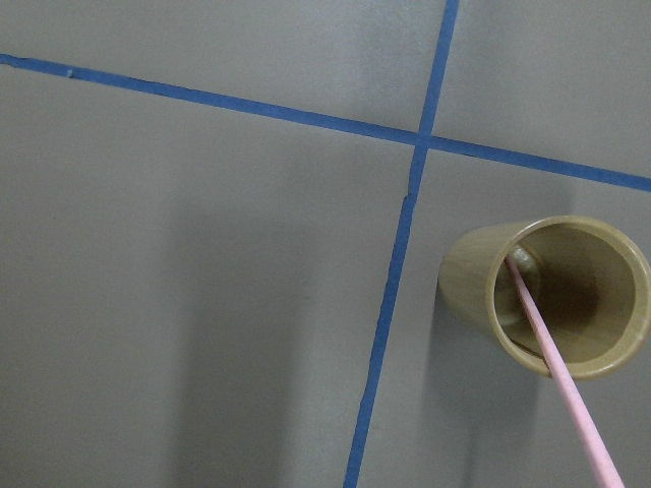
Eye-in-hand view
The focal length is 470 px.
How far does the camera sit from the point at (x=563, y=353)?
10.3 inches
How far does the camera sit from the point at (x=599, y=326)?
10.3 inches
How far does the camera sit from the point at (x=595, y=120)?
14.2 inches
